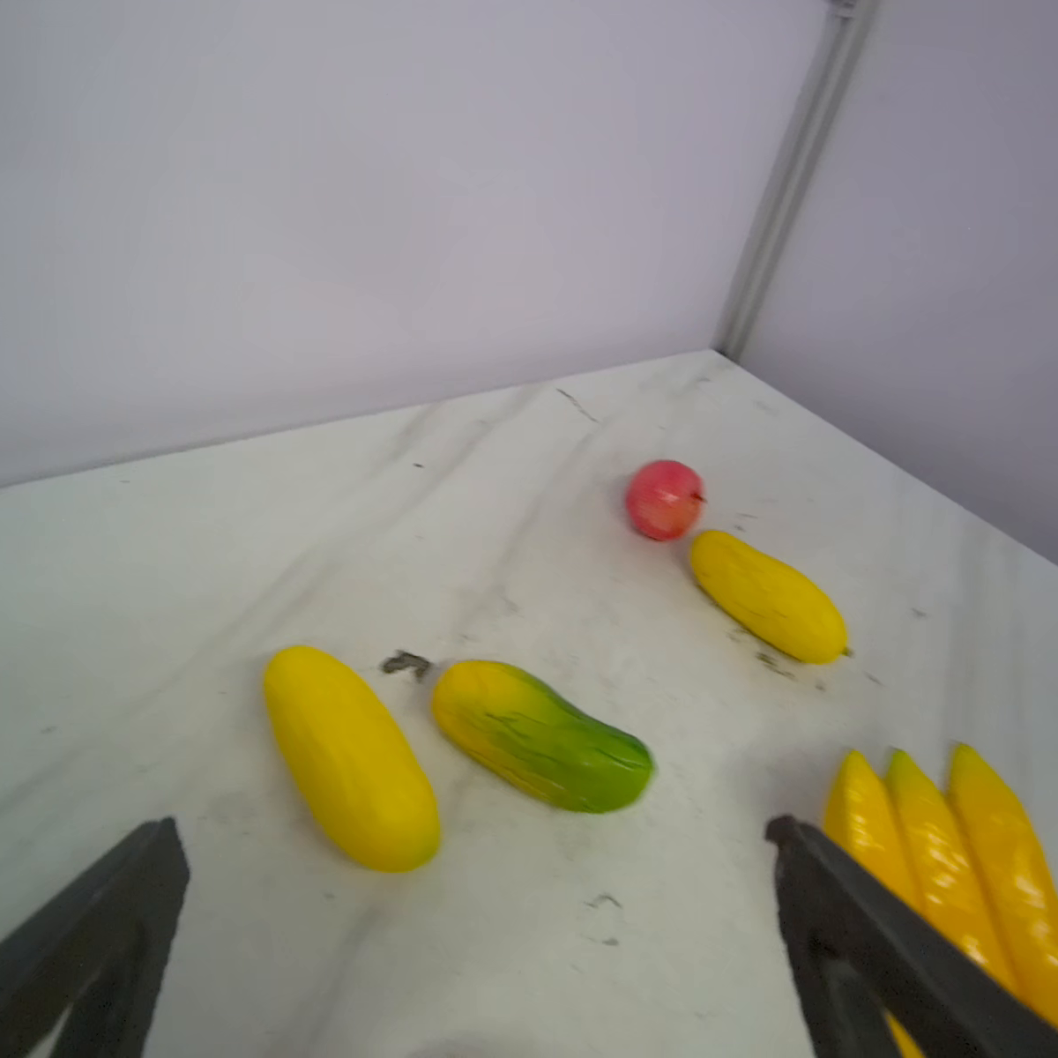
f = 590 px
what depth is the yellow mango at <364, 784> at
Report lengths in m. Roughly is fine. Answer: Close to 0.27 m.
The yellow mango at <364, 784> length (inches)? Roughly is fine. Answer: Approximately 5 in.
